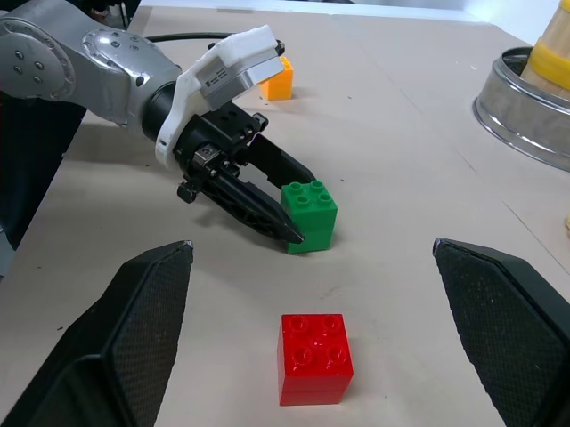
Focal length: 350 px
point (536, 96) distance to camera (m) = 0.362
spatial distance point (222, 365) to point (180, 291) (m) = 0.116
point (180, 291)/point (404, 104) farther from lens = point (404, 104)
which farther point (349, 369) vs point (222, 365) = point (222, 365)
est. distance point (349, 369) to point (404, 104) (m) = 0.369
